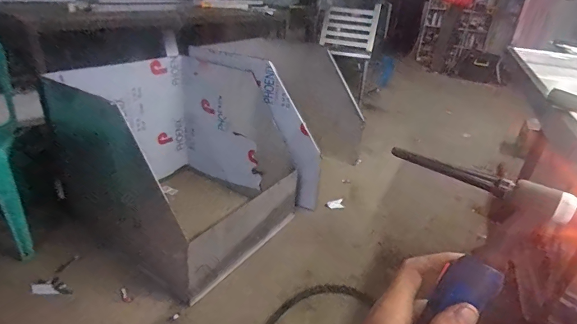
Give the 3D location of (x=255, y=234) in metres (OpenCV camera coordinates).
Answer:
(-0.138, 0.298, 1.441)

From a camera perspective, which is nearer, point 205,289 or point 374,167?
point 205,289

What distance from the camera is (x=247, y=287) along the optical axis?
1253 mm

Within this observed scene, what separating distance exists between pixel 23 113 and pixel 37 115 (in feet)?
0.220

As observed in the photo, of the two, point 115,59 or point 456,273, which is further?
point 115,59

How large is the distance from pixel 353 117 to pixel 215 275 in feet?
4.127

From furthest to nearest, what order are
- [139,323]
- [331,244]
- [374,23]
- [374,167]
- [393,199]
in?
[374,23]
[374,167]
[393,199]
[331,244]
[139,323]

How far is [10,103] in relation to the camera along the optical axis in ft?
6.270

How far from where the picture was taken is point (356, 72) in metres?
2.526

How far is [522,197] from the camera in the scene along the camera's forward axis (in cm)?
26.6

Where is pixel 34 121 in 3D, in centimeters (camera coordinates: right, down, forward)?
(-150.0, -24.0, 206.2)

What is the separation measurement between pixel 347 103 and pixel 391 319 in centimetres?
188.1

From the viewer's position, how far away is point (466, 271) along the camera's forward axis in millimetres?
270

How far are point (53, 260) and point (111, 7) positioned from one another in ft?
3.822

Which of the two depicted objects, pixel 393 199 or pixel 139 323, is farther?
pixel 393 199

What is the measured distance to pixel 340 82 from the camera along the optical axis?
2.063m

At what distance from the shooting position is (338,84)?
206.5 cm

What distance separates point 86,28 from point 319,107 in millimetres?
1310

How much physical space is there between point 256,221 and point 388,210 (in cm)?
76.7

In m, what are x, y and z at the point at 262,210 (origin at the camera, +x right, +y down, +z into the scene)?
(-0.105, 0.199, 1.434)

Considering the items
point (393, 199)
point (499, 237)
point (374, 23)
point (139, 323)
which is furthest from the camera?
point (374, 23)

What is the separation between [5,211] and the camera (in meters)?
1.409

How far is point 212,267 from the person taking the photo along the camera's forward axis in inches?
47.31
